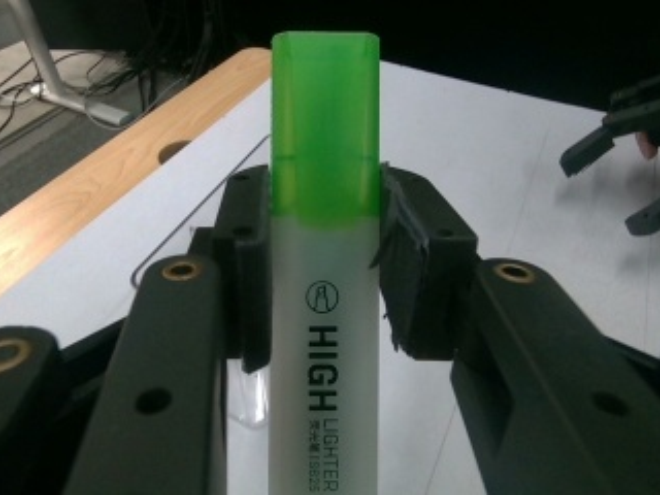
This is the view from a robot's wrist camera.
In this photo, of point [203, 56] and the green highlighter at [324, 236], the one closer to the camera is the green highlighter at [324, 236].
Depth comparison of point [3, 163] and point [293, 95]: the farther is point [3, 163].
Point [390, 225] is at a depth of 10.1 centimetres.
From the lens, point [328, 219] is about 10.2 centimetres away.
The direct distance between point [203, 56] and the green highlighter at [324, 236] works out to 158.7 centimetres.
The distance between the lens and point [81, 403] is 6.4 centimetres.
